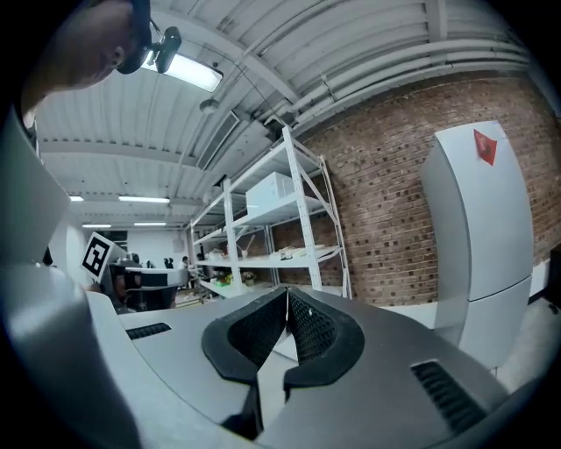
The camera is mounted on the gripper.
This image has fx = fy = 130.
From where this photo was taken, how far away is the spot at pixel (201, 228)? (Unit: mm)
3148mm
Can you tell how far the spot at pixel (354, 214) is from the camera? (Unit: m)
1.233m
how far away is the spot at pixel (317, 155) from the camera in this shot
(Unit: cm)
148.4cm
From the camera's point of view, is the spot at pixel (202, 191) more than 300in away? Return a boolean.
false
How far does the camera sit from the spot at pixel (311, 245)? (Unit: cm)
76.8cm
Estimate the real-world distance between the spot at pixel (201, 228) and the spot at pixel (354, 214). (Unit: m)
3.486m
